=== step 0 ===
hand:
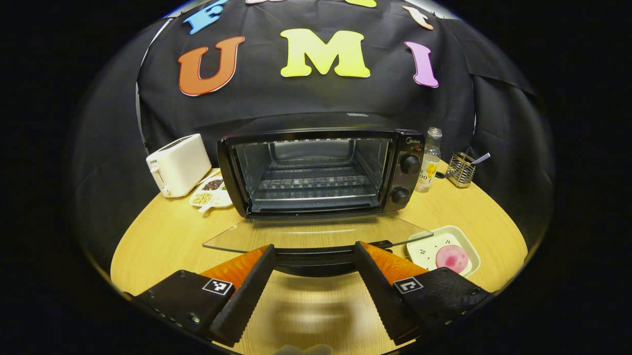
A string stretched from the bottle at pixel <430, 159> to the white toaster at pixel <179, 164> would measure 637 mm.
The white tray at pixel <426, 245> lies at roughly 217 mm from the camera.
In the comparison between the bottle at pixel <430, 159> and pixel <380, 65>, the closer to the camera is the bottle at pixel <430, 159>.
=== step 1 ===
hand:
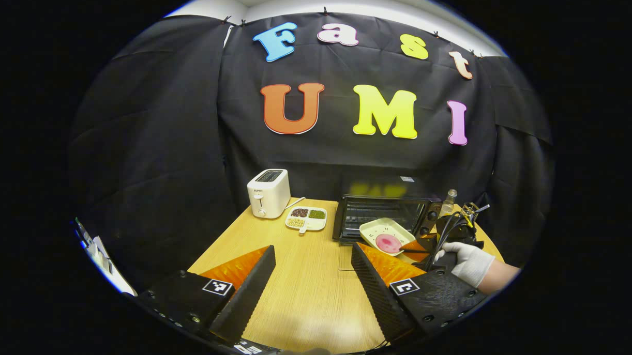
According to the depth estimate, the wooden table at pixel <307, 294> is 298 mm from the camera.
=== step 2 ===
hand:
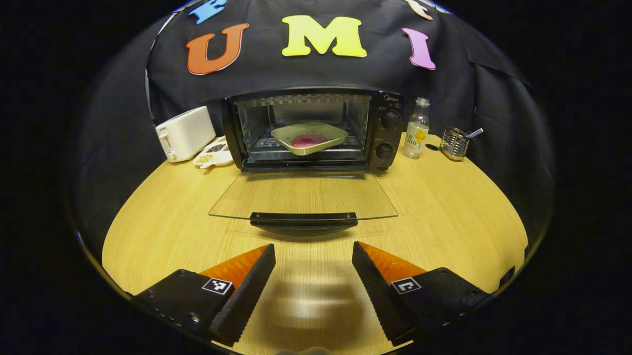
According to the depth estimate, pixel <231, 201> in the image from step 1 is 820 mm from the camera.
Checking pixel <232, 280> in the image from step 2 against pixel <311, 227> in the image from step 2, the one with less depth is pixel <232, 280> in the image from step 2.
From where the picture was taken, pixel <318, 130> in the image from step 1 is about 731 mm away.
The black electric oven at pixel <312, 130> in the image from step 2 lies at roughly 376 mm from the camera.
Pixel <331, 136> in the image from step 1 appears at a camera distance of 736 mm.
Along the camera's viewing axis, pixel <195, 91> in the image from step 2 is 459 mm out.
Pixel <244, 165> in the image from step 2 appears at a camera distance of 318 mm.
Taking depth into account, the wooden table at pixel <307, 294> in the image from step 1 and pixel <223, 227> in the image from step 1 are 706 mm apart.
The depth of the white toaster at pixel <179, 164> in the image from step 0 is 335 mm.
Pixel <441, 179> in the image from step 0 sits 402 mm from the camera.
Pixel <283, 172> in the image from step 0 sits 390 mm from the camera.
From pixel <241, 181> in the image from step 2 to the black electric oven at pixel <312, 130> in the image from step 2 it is 207 mm.
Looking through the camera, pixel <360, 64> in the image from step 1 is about 602 mm away.
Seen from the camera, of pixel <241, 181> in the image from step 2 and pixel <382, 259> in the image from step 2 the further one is pixel <241, 181> in the image from step 2.
